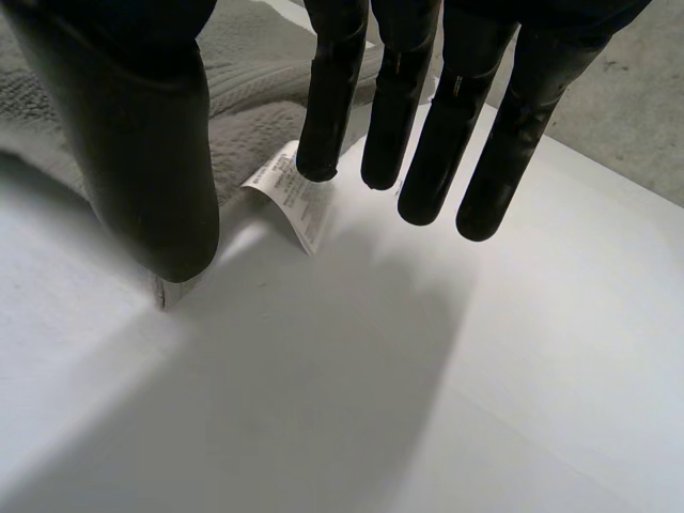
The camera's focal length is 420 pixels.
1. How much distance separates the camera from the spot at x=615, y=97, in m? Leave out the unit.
0.536
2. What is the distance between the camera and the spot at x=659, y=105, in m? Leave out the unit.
0.520
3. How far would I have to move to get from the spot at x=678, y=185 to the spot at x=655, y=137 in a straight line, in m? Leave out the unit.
0.072
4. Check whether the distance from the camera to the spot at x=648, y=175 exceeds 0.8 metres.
No
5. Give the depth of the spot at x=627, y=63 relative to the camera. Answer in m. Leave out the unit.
0.516
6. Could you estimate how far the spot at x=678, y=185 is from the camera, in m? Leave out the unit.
0.548
